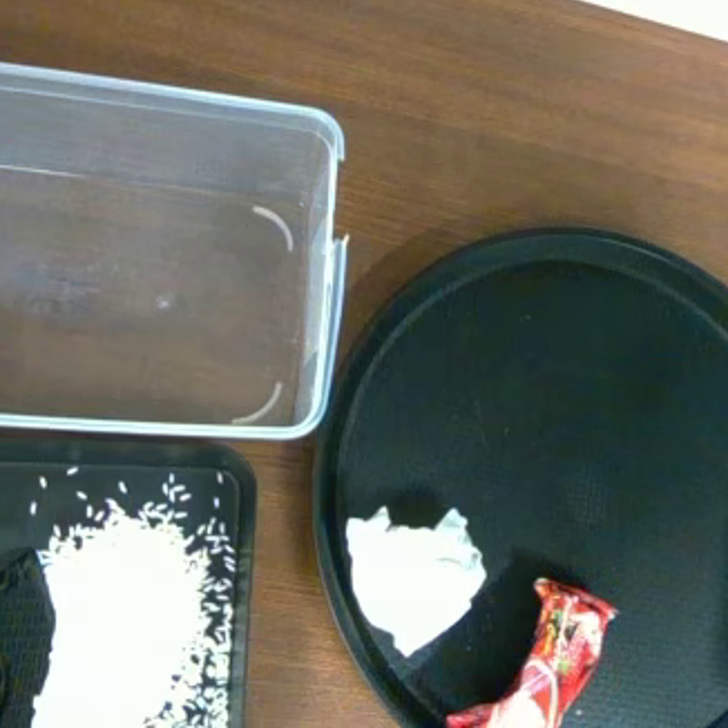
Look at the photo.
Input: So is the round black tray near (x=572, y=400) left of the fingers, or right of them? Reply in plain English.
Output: It's right for the round black tray near (x=572, y=400).
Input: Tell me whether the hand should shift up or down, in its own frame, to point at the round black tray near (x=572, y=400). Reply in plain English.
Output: Shift down.
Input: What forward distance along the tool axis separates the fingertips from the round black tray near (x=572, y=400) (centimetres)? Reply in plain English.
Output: About 35.5 cm along the axis.
